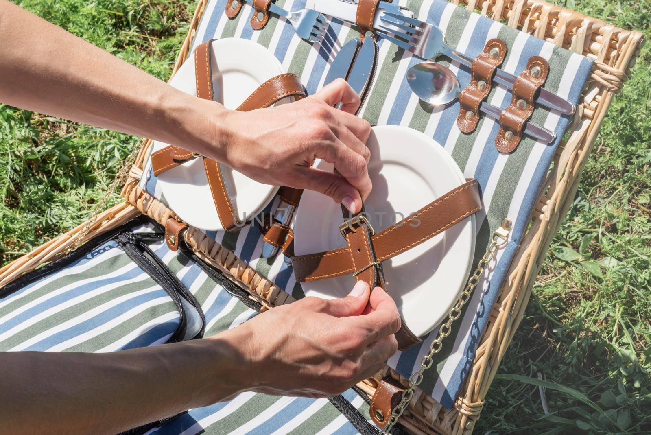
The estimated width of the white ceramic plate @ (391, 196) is 0.192 meters.
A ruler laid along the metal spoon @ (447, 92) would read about 0.149 meters.
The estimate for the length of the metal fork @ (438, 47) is 0.194 meters.
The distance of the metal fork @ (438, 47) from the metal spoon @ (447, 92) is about 0.041 meters.
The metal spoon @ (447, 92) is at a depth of 0.649 meters.
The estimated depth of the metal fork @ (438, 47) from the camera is 0.645 meters.
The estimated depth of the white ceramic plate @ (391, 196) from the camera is 0.654 meters.
